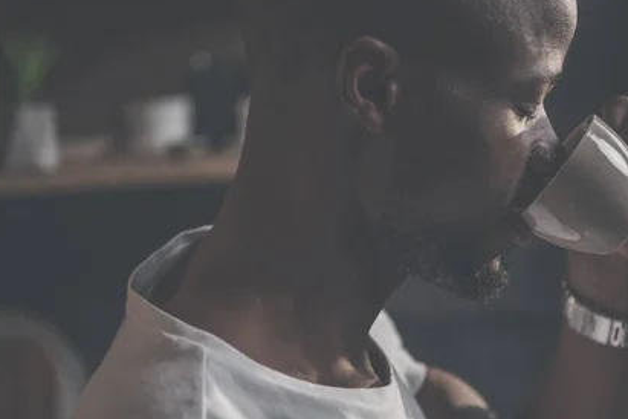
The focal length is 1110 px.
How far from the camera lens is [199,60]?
1833 millimetres

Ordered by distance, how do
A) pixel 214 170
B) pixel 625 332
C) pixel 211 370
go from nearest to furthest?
pixel 211 370 < pixel 625 332 < pixel 214 170

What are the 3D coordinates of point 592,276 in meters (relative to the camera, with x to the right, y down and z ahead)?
(0.22, 0.05, 0.87)

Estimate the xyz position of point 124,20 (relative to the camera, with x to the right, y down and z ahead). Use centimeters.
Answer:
(-32, -32, 186)

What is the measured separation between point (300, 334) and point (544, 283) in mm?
1369

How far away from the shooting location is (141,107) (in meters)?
1.69

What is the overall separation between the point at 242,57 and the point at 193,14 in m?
0.12

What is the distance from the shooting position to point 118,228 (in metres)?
1.92

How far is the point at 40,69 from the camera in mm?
1650

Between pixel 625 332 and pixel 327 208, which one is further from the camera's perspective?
pixel 625 332

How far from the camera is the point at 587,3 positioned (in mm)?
1993

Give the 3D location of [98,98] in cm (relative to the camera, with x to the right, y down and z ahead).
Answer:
(-36, -18, 186)

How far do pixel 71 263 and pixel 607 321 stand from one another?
122 centimetres

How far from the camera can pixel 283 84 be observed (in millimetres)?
701

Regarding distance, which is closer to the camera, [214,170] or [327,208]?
[327,208]

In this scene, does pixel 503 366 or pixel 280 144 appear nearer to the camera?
pixel 280 144

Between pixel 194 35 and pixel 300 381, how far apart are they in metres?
1.26

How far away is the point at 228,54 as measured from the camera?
1.87 metres

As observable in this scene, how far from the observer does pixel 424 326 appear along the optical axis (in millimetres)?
2020

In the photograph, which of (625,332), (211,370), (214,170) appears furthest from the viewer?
(214,170)

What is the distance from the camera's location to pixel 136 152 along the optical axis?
1.67 meters

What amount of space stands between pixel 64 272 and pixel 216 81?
0.43m
